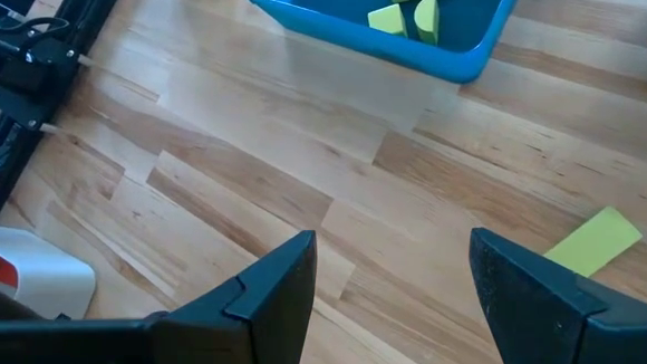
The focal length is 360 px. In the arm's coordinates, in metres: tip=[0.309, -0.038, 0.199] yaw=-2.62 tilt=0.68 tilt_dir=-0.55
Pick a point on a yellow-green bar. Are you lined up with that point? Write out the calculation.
Yellow-green bar: pixel (594, 242)
Where the gripper would land if lowered vertically: (468, 258)
Gap right in the image ≈ 0.089 m
Gap up in the image ≈ 0.011 m
Image right, in the arm's axes = (cos(yaw), sin(yaw)) = (cos(-2.62), sin(-2.62)) = (-0.867, -0.498)
Image up, in the arm's axes = (-sin(yaw), cos(yaw)) = (0.498, -0.867)
Move = gap right * image right + gap up * image up = 0.089 * (-0.867, -0.498) + 0.011 * (0.498, -0.867) = (-0.072, -0.054) m
New position = tip + move = (0.309, -0.038) + (-0.072, -0.054) = (0.237, -0.092) m
Length of the move = sqrt((-0.072)^2 + (-0.054)^2) = 0.090 m
Lined up (within 0.02 m)? 0.090 >= 0.02, so no
